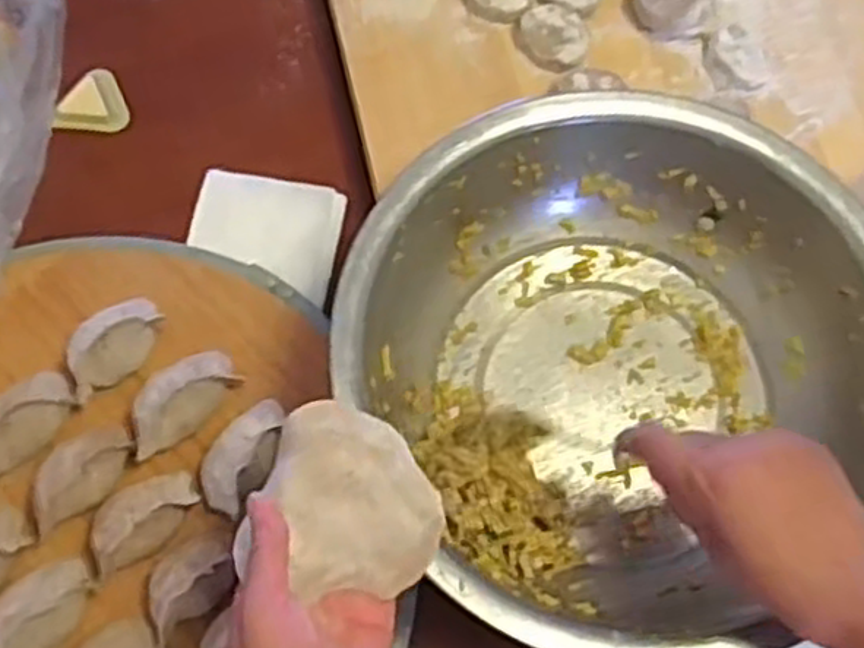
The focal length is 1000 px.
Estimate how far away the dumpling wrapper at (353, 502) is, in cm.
46.7
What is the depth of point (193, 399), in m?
0.577
